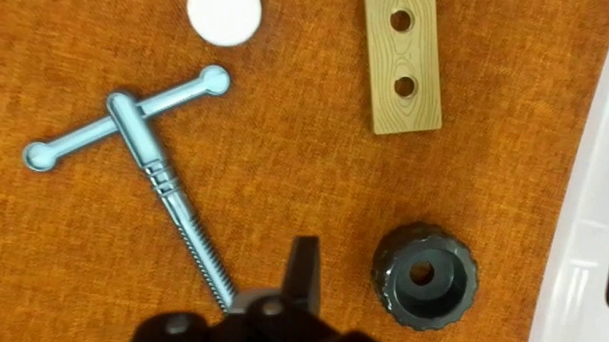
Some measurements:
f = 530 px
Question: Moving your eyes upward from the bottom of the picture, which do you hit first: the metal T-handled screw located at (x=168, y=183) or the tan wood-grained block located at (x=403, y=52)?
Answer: The metal T-handled screw.

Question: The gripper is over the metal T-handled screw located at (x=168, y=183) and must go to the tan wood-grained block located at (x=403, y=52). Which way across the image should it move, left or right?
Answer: Right.

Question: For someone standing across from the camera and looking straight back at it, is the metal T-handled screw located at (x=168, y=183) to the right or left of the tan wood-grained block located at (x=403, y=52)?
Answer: Right.

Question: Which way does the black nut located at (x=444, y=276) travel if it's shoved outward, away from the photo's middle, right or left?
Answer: Right.

